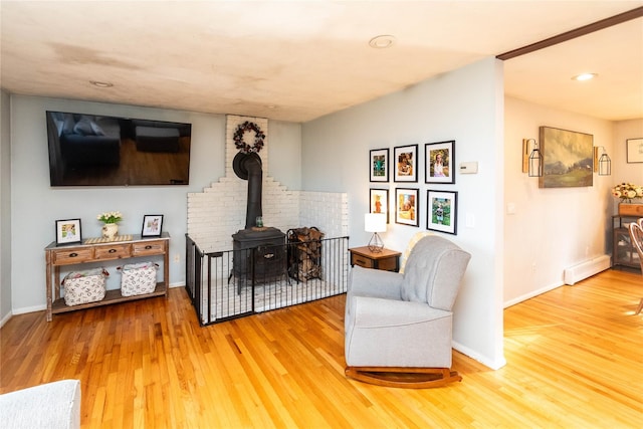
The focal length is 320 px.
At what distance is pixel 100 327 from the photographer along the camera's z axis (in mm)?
3273

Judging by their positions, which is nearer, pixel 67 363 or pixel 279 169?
pixel 67 363

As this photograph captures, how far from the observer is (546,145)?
3.98 m

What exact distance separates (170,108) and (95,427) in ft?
11.8

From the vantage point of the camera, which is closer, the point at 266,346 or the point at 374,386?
the point at 374,386

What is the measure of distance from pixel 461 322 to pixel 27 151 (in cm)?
489

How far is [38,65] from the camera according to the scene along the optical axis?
2.70 meters

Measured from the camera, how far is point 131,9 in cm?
184

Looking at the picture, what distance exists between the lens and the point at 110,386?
2.29 m

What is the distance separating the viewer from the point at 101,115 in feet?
12.9

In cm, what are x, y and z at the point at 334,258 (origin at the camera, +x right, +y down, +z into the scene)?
(18, 62, 451)

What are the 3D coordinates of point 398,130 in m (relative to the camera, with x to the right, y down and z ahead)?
(0.83, -0.91, 3.47)

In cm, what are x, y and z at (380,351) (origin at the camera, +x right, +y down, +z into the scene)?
(41, 96, 227)

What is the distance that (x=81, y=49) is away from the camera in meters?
2.38

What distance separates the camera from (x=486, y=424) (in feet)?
6.33

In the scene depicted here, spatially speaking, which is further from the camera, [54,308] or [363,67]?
[54,308]

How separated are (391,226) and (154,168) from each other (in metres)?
3.09

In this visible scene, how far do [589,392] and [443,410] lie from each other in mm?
1067

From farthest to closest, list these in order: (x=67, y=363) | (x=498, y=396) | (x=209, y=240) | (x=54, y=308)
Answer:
1. (x=209, y=240)
2. (x=54, y=308)
3. (x=67, y=363)
4. (x=498, y=396)

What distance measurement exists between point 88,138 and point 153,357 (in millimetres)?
2638

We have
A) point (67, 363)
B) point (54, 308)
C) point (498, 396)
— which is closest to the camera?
point (498, 396)

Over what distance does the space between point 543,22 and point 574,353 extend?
8.43 ft

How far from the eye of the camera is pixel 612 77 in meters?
3.06
